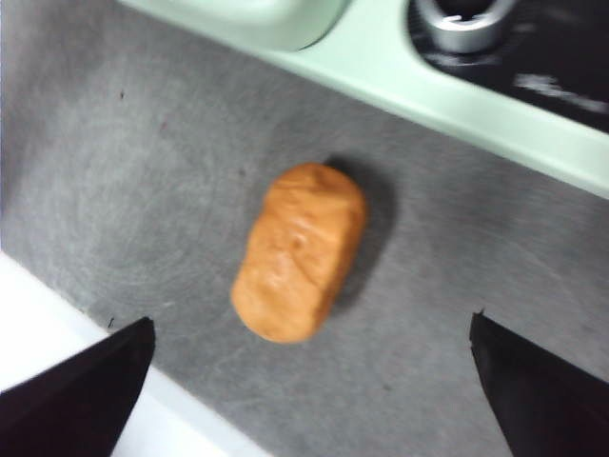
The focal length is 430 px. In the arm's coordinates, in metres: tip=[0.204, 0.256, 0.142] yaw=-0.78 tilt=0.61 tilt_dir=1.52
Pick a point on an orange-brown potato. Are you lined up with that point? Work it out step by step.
Orange-brown potato: at (305, 233)
Where the gripper would land if lowered vertically: (404, 297)
Gap right in the picture ≈ -0.034 m
Gap up in the picture ≈ 0.031 m
Picture right, in the arm's axes = (cos(yaw), sin(yaw)) = (cos(-0.78), sin(-0.78)) = (0.711, -0.703)
Picture up, in the arm's axes = (-sin(yaw), cos(yaw)) = (0.703, 0.711)
Move = gap right · picture right + gap up · picture up = -0.034 · (0.711, -0.703) + 0.031 · (0.703, 0.711) = (-0.002, 0.046) m
Goal = tip + move = (0.204, 0.256) + (-0.002, 0.046) = (0.202, 0.302) m
Distance to move = √((-0.002)² + 0.046²) = 0.046 m
Lined up (within 0.02 m)? 0.046 ≥ 0.02, so no
